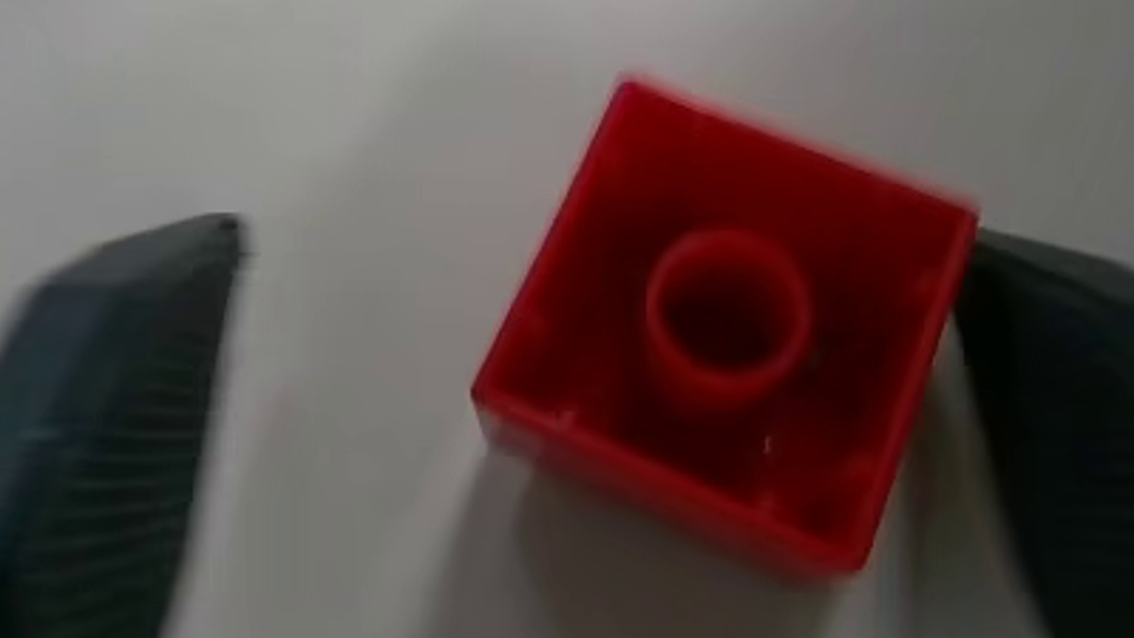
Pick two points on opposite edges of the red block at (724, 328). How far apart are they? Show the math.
Physical span ≈ 3.0 cm
Edge pixels: (540, 256), (917, 404)
Span in the image = √((917 - 540)² + (404 - 256)²) = 405 px
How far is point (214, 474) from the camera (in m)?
0.105
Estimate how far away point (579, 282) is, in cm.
9.7
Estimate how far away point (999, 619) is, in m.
0.093
